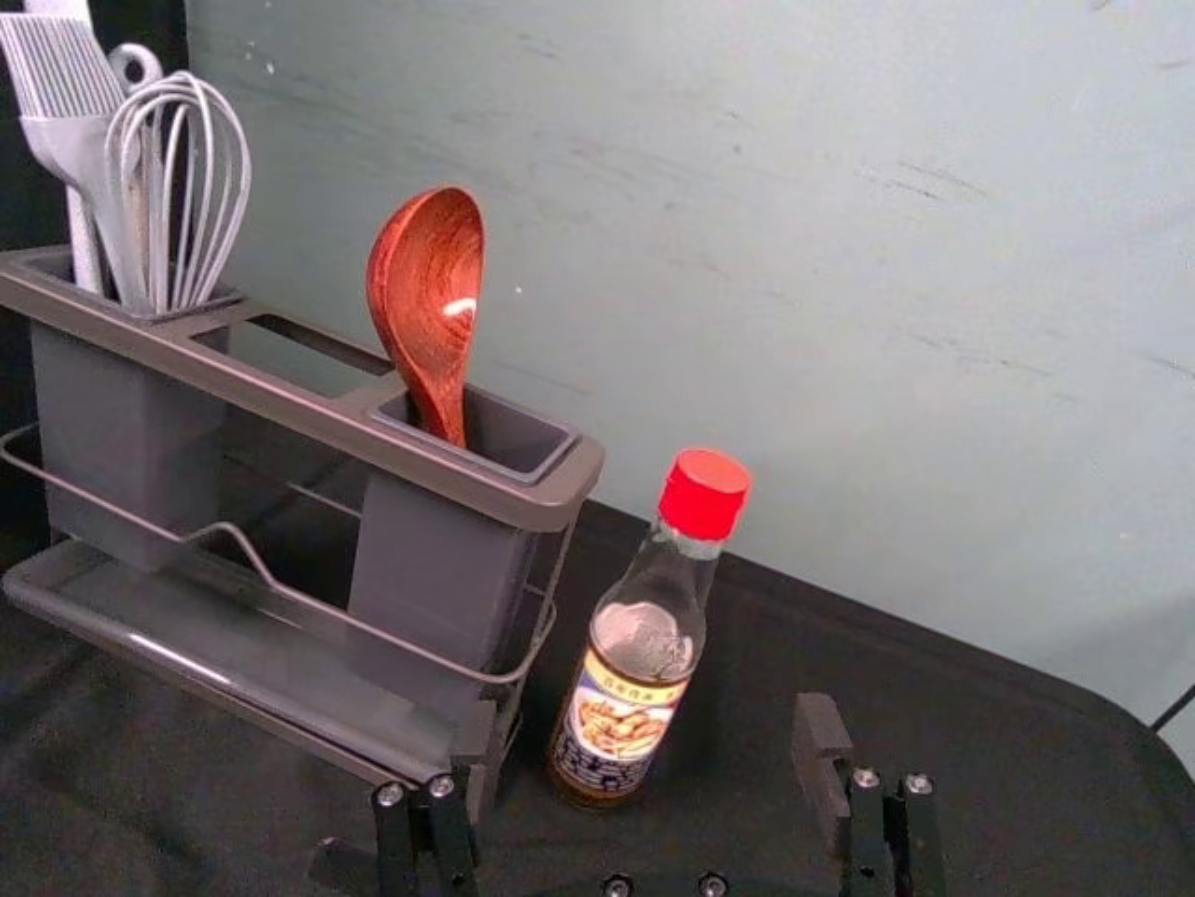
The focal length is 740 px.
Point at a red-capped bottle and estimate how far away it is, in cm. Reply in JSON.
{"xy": [645, 645], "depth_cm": 28.4}
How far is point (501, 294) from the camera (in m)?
0.835
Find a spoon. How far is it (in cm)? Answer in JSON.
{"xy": [430, 251], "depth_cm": 25.5}
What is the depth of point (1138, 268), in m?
0.672
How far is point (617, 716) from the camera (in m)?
0.295
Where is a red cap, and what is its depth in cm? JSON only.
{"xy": [706, 486], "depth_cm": 25.6}
